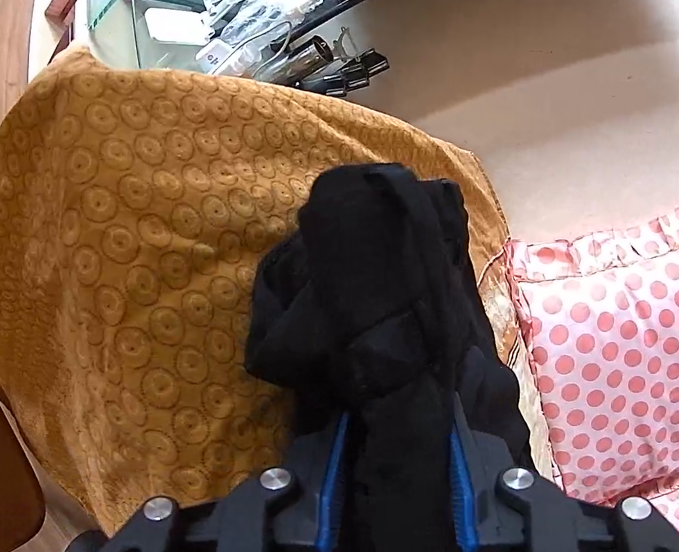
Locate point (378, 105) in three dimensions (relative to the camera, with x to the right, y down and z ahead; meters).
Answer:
(0.063, -0.316, 0.683)

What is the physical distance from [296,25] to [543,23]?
406mm

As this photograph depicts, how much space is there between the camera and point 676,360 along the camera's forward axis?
16.89 inches

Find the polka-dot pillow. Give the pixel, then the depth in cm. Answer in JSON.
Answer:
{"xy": [640, 352], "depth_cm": 44.7}

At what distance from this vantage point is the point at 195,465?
0.323ft

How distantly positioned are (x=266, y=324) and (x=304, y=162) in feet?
0.292

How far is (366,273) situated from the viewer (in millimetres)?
100

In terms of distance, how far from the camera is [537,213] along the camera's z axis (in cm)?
59.2

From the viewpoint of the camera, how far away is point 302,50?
58.9 cm

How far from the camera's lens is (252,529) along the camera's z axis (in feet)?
0.194

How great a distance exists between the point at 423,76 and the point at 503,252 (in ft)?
1.184

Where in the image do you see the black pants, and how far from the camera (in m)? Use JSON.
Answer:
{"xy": [383, 307], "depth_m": 0.099}

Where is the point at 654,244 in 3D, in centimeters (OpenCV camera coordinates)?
(48.1, -6.1, 47.2)

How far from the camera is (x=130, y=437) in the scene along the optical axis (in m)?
0.096

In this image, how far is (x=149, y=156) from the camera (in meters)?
0.111

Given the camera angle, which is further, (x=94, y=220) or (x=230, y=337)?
(x=230, y=337)

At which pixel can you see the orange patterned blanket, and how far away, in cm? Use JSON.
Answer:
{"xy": [132, 249], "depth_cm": 10.1}

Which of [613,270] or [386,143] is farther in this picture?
[613,270]

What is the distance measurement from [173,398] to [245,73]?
577 millimetres

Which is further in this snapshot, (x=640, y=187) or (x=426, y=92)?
(x=426, y=92)
